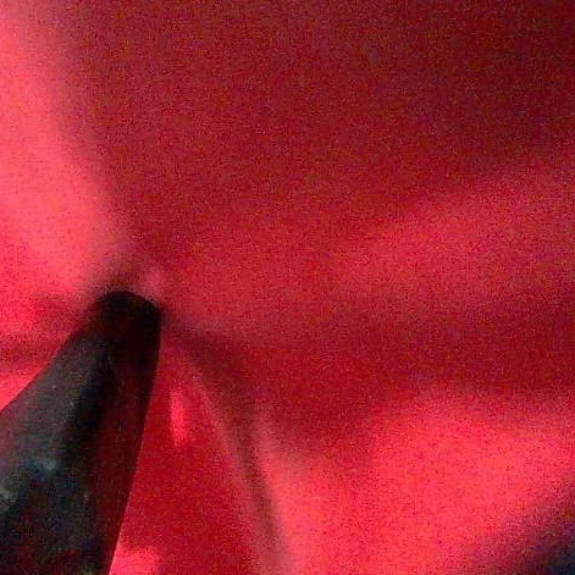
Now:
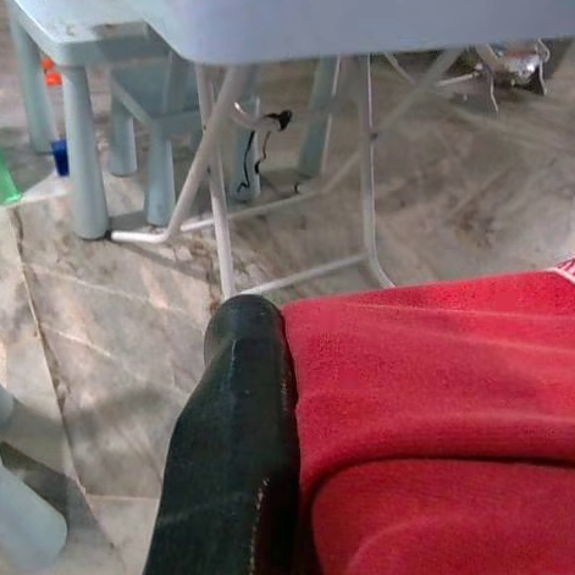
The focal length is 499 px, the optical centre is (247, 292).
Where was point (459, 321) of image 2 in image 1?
moved
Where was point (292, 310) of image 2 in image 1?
moved
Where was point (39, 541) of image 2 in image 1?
out of view
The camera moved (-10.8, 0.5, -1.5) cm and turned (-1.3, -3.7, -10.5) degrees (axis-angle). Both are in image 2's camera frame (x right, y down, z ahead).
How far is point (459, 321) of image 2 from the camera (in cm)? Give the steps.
Same point in image 1: it moved, so can't triangulate
Estimated depth ≈ 8.5 cm
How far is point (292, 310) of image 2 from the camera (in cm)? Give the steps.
Same point in image 1: it moved, so can't triangulate
Estimated depth ≈ 9.1 cm
